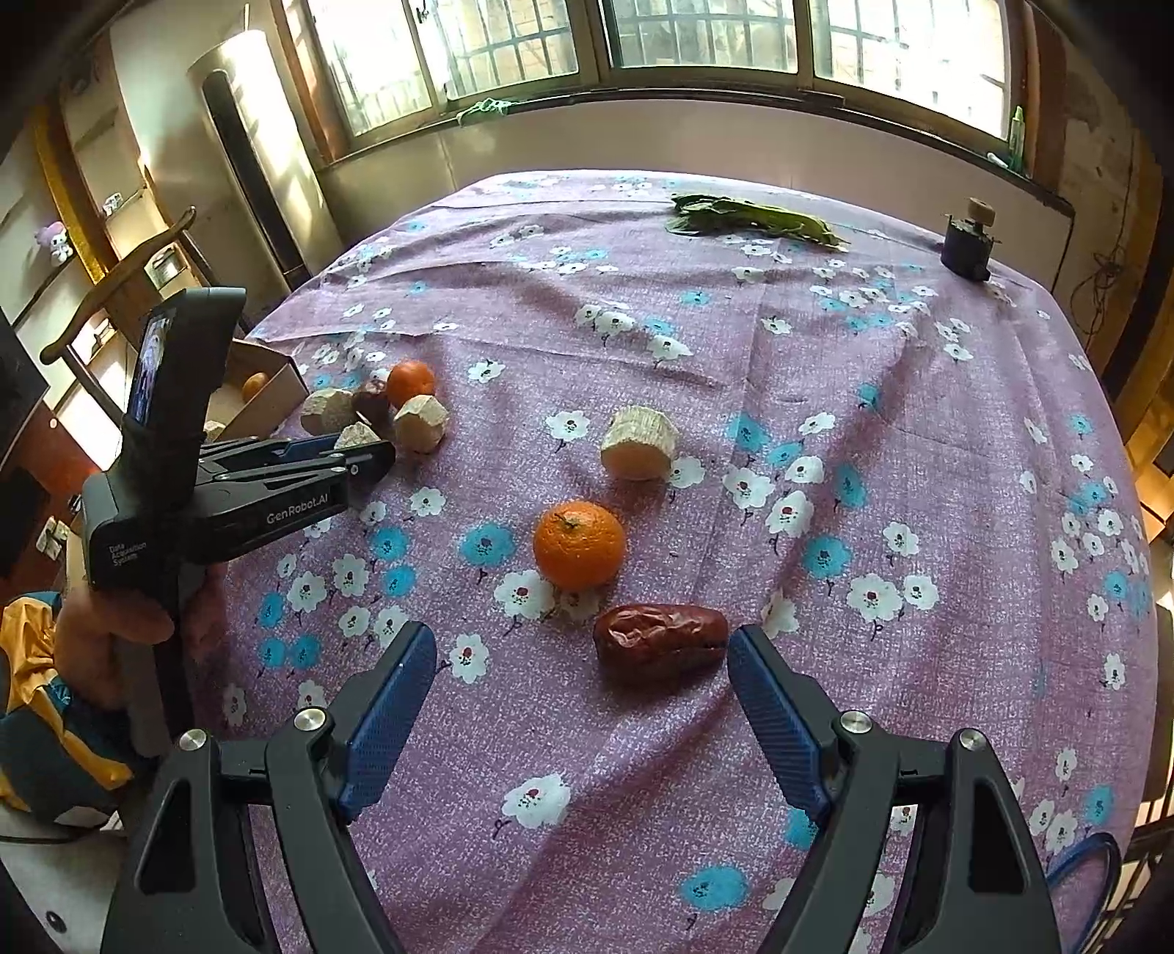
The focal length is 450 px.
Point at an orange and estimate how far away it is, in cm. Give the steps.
Pixel: (577, 538)
Edges: (534, 555), (623, 533)
Size in pixels = sqrt((623 - 534)^2 + (555 - 533)^2) = 92 px
True size: about 3.6 cm
Depth = focal length * true size / size in pixels = 450 * 3.6 / 92 = 17.6 cm
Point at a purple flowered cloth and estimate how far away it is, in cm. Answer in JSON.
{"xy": [902, 485], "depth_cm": 18.8}
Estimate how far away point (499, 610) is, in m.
0.189
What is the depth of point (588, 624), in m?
0.178
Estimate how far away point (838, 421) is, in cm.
19.5
